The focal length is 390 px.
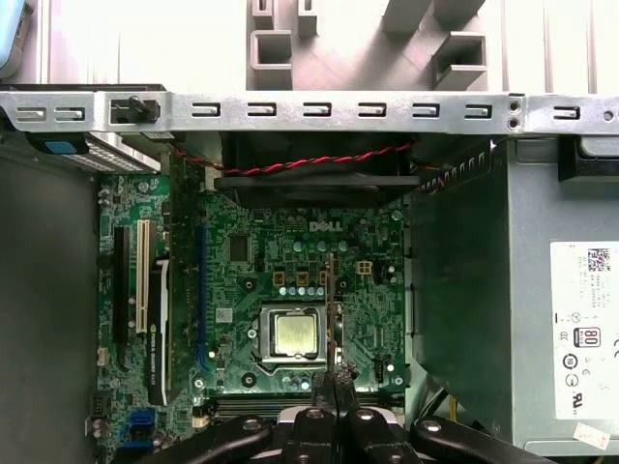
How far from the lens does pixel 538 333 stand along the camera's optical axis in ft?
0.548

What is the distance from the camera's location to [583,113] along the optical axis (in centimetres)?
15.7

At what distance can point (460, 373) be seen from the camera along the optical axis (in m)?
0.221

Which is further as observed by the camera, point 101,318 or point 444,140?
point 101,318

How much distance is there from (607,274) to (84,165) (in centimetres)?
31.9

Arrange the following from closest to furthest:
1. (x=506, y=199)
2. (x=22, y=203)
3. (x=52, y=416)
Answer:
(x=506, y=199), (x=22, y=203), (x=52, y=416)

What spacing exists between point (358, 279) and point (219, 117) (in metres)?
0.192

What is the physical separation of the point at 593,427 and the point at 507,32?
0.317 m

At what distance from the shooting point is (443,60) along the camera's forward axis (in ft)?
1.020

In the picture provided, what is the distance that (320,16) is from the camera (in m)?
0.324

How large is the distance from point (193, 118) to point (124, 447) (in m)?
0.268

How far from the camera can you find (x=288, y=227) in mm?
308

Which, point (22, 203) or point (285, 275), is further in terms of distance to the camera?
point (285, 275)

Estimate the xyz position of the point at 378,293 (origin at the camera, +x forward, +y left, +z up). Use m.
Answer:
(0.308, -0.056, -0.045)

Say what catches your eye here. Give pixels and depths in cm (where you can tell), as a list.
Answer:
- ram (333, 300)
- processor (296, 334): 29.9 cm

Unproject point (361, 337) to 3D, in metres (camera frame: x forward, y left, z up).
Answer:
(0.306, -0.042, -0.080)

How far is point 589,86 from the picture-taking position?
334 mm

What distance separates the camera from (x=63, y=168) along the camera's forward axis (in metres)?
0.263
